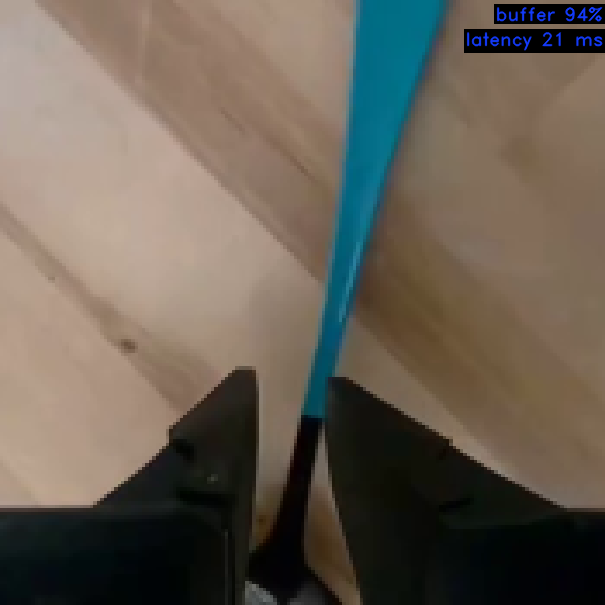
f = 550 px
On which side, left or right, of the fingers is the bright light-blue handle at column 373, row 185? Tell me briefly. That's right.
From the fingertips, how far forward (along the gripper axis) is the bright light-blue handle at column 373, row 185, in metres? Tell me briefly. 0.023 meters forward.
